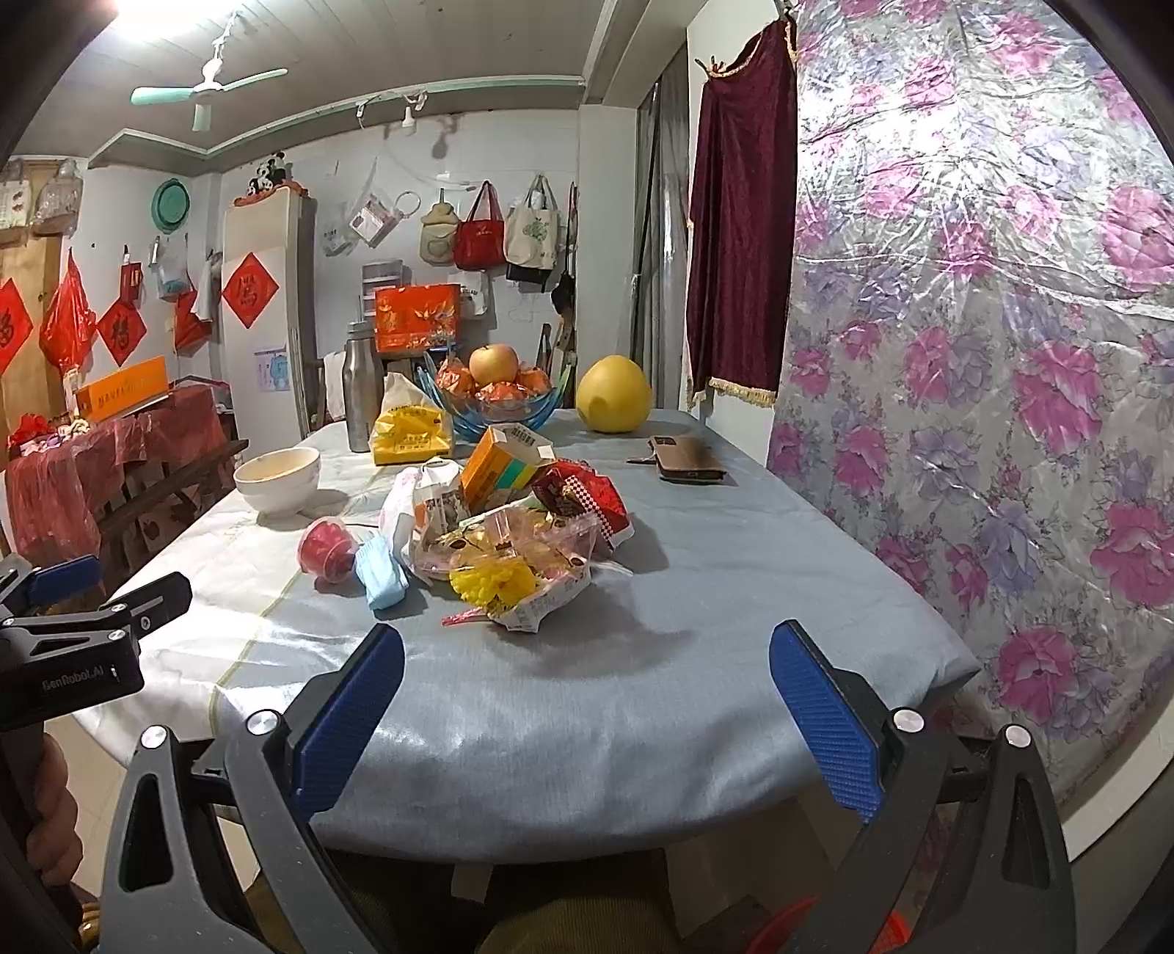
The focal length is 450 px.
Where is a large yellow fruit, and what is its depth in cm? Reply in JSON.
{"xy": [613, 398], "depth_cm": 72.2}
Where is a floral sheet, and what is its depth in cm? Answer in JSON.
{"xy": [976, 405], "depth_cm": 36.5}
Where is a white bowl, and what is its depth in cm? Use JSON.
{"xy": [279, 481], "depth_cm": 41.0}
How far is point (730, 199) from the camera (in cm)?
92.4
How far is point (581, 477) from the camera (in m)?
0.42
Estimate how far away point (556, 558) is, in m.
0.30
